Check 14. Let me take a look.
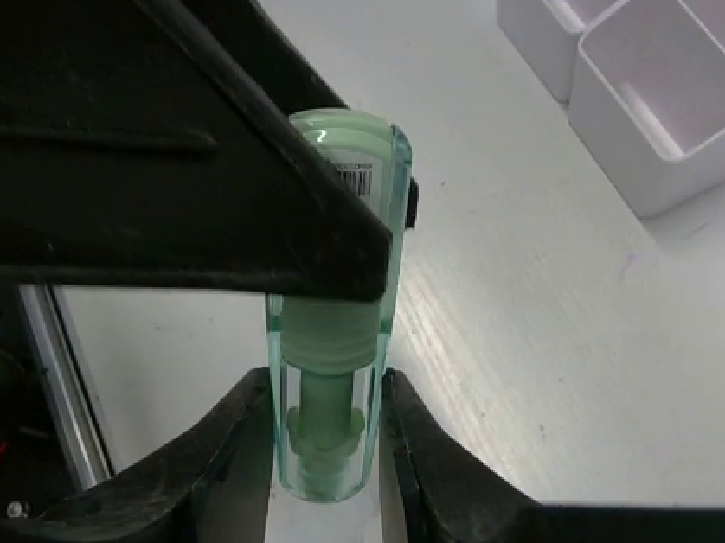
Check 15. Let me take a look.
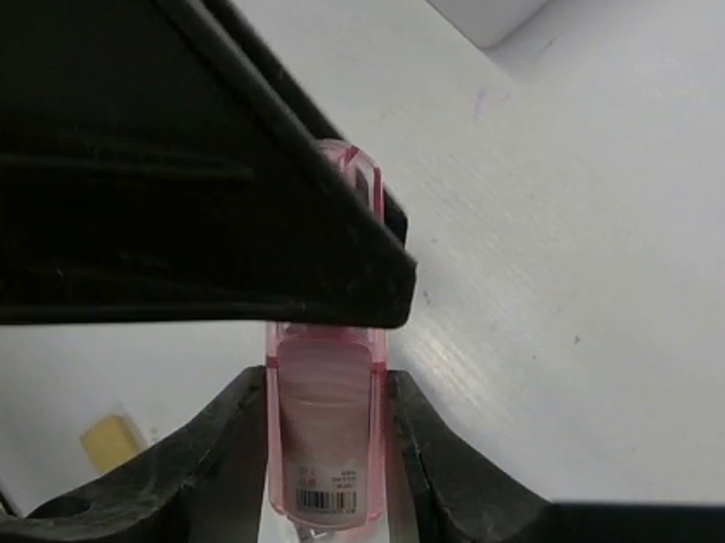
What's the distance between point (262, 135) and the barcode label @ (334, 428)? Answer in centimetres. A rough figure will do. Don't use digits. Seven centimetres.
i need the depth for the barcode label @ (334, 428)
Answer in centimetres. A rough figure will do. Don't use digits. Fourteen centimetres.
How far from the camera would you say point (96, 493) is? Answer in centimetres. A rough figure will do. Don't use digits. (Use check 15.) Eight centimetres.
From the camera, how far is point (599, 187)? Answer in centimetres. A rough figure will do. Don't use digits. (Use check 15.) Thirty-five centimetres.
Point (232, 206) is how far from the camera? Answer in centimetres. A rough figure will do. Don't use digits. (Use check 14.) Eleven centimetres.
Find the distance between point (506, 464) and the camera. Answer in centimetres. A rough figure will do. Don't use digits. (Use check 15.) Thirty-two centimetres.
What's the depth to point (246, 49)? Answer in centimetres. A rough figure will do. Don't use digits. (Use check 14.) Seventeen centimetres.
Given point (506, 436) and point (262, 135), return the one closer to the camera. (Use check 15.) Point (262, 135).
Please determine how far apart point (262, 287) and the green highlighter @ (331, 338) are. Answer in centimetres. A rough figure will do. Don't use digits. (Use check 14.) Two centimetres.
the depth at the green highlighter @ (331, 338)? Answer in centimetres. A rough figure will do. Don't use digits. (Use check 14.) Thirteen centimetres.
